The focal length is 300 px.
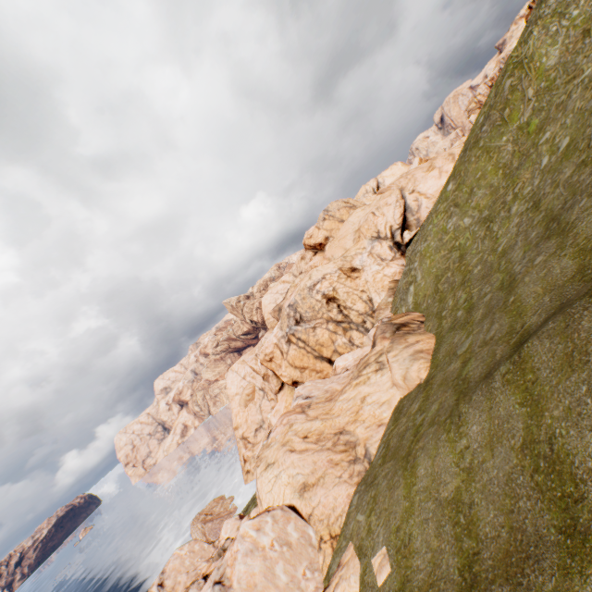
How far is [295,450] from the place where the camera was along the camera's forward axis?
69.7 feet

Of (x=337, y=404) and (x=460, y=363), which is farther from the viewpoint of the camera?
(x=337, y=404)

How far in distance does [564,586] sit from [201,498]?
275 feet

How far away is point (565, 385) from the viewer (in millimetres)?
6883

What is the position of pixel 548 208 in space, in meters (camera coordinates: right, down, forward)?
(14.16, -4.89, 16.56)

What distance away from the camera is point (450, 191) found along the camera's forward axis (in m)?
32.4

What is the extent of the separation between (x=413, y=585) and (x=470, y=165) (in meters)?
33.8

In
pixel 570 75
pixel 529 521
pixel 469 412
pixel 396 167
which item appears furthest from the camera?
pixel 396 167

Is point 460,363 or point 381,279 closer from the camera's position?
point 460,363

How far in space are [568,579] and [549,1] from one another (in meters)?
39.6

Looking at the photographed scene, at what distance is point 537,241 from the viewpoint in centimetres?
1534

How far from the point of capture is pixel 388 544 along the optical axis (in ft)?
37.4

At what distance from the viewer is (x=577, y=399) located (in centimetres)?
646

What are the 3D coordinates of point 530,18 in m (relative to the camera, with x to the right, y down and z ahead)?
(21.45, -25.43, 27.08)

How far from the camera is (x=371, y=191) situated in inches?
2933

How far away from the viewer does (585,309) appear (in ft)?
24.4

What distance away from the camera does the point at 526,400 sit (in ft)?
26.7

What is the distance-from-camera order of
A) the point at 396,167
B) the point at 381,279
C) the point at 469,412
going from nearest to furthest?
the point at 469,412
the point at 381,279
the point at 396,167

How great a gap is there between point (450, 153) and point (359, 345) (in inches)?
1175

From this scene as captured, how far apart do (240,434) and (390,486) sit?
6199 centimetres

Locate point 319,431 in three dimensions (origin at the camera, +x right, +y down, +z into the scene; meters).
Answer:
(1.79, 10.27, 22.44)

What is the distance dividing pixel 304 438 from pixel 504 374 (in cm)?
1626

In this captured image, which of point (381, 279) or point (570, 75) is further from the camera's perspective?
point (381, 279)
